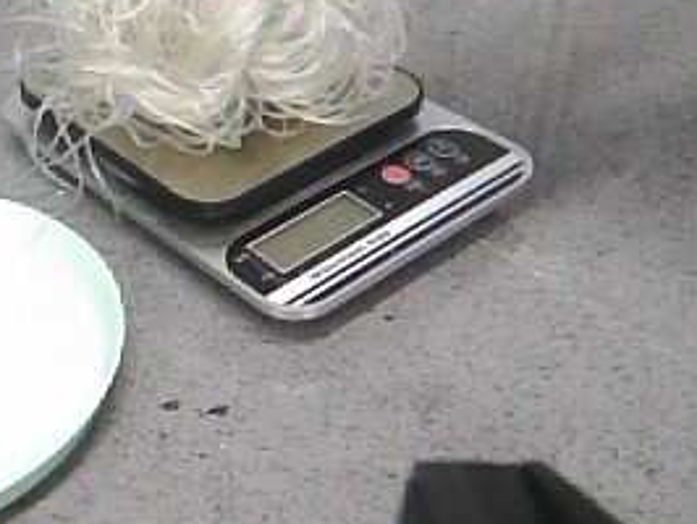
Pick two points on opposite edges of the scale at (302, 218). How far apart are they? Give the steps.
Real span ≈ 16.0 cm
Edges: (156, 236), (528, 156)
Span in pixels = √((528 − 156)² + (236 − 156)²) = 381 px
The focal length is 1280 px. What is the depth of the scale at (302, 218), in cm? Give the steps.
Distance = focal length × real span ÷ span in pixels = 1280 × 16.0 ÷ 381 = 53.8 cm
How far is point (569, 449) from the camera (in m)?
0.433
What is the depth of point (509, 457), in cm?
43.2
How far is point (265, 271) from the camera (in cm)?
48.0
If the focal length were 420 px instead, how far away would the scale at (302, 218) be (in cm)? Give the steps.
Distance = focal length × real span ÷ span in pixels = 420 × 16.0 ÷ 381 = 17.6 cm
